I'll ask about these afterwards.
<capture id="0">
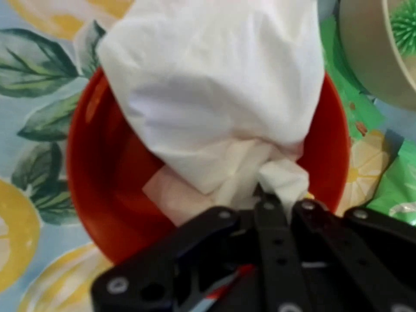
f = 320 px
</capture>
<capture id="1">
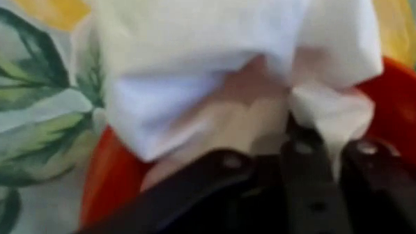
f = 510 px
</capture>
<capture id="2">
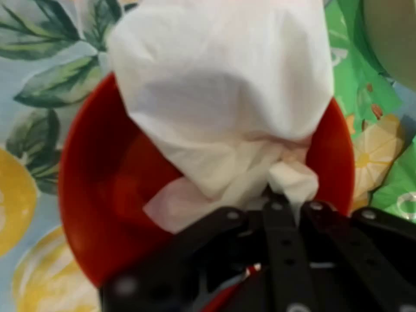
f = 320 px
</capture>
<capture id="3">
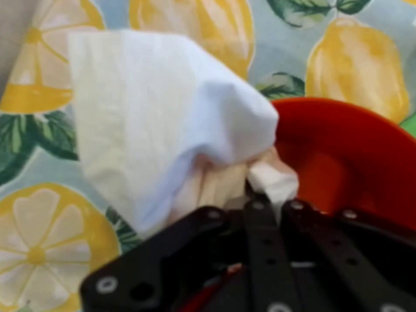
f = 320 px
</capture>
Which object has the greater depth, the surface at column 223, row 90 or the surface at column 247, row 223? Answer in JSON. {"answer": "surface at column 223, row 90"}
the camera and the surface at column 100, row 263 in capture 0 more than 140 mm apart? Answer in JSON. {"answer": true}
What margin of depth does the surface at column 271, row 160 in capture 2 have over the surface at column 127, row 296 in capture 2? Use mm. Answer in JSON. {"answer_mm": 69}
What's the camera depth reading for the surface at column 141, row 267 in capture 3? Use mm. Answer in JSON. {"answer_mm": 92}
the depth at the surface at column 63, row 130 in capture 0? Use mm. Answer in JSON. {"answer_mm": 180}
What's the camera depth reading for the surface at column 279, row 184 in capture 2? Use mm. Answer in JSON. {"answer_mm": 142}
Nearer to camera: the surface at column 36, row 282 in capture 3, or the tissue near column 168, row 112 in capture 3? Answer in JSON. {"answer": "tissue near column 168, row 112 in capture 3"}
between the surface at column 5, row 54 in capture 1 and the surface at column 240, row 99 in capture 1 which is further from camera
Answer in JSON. {"answer": "surface at column 5, row 54 in capture 1"}
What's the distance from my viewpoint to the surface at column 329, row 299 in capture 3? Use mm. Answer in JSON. {"answer_mm": 84}
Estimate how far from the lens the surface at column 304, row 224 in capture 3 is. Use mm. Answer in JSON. {"answer_mm": 112}
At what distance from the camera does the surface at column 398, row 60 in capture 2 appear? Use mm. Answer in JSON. {"answer_mm": 173}
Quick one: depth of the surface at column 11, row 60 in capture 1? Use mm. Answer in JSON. {"answer_mm": 183}
